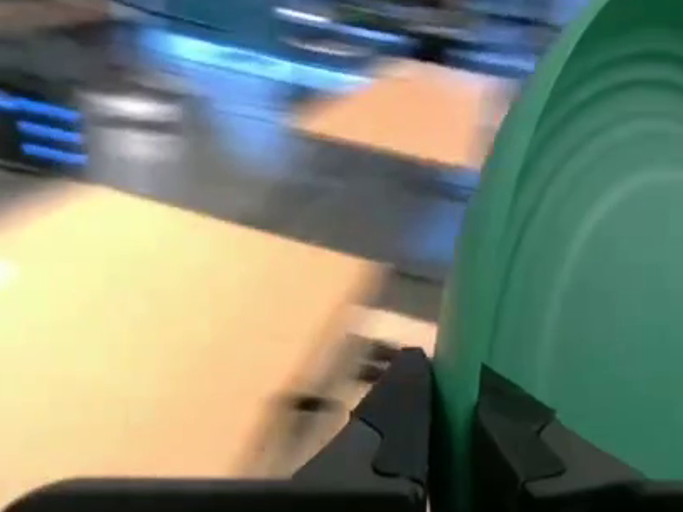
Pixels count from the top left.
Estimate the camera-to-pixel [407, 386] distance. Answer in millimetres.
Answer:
About 82 millimetres
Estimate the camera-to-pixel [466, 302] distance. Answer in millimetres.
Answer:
About 84 millimetres
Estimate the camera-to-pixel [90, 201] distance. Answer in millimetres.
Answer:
About 1178 millimetres
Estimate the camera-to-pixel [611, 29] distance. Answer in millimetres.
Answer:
About 133 millimetres
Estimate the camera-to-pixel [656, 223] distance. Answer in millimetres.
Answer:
About 153 millimetres
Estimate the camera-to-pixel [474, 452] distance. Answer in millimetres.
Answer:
About 70 millimetres
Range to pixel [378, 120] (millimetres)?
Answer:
About 2213 millimetres
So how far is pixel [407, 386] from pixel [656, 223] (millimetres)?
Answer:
About 112 millimetres
